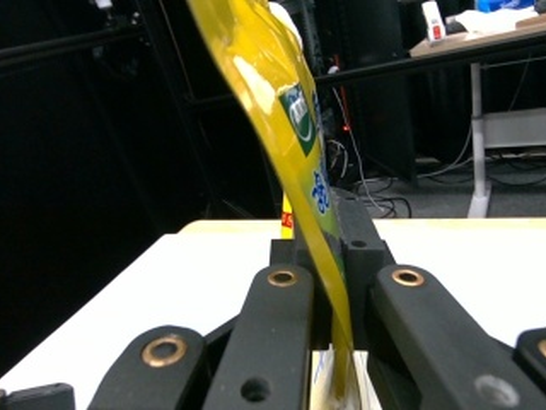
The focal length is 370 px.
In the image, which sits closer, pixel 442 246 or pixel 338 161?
pixel 442 246

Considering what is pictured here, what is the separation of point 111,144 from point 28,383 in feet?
3.400

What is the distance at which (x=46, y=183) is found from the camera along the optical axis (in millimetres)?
1155

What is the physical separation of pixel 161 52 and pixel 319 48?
882 mm

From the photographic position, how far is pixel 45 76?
3.735 ft

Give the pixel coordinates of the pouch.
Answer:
(294, 146)

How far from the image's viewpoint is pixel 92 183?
1282 mm

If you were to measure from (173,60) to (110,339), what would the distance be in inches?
45.67

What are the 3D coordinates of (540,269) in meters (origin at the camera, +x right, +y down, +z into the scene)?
(0.259, 0.062, 0.344)

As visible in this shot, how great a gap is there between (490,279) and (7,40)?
4.116 feet

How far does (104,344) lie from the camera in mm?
452

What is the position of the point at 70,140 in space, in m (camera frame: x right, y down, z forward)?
(-0.646, -0.205, 1.216)

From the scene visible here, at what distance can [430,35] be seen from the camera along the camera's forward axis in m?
1.028

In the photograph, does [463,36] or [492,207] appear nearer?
[463,36]

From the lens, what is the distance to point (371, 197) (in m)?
1.865

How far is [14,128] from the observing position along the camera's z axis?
3.525 feet

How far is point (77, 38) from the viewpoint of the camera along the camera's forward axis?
1137 mm

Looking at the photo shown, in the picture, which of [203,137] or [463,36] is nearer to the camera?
[463,36]
